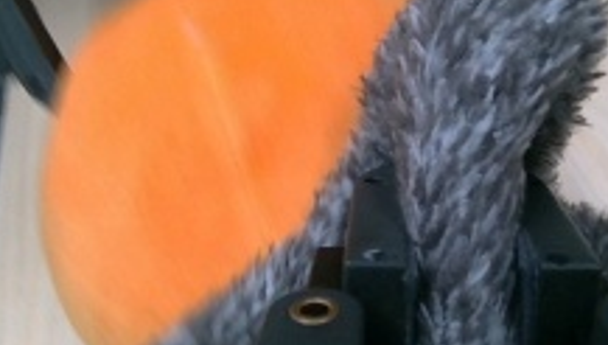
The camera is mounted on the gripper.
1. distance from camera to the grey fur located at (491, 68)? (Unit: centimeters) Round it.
8
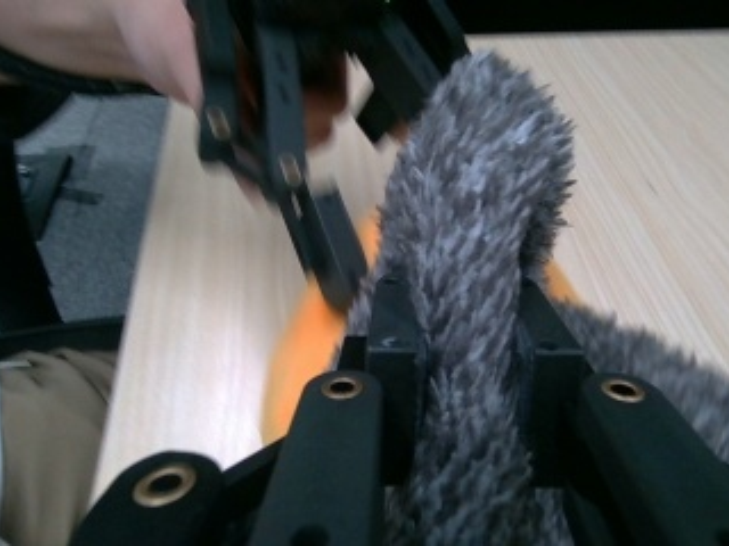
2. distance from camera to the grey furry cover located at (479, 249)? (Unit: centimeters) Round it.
8
